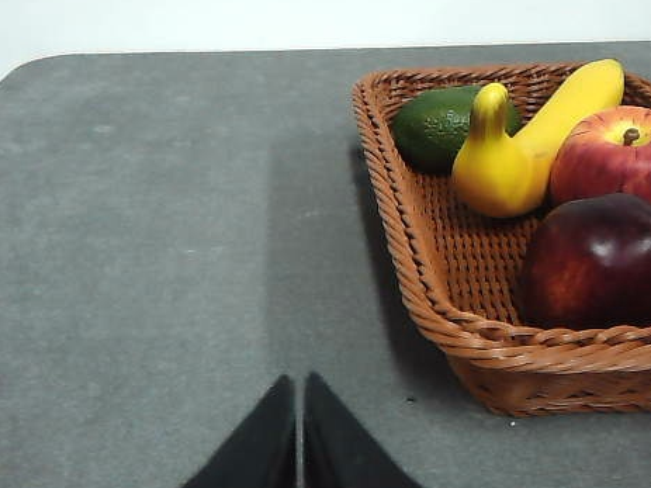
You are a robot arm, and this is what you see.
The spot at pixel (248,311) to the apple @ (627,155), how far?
20.2 cm

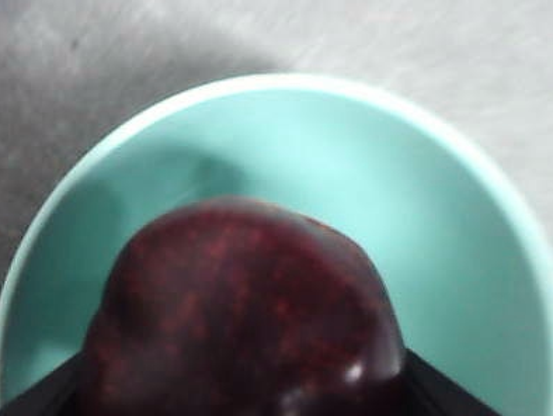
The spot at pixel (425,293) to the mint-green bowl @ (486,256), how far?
2.1 cm

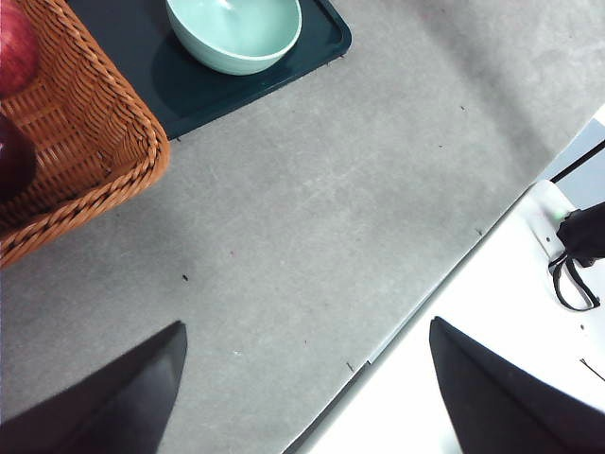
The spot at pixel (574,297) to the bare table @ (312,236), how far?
31.8 cm

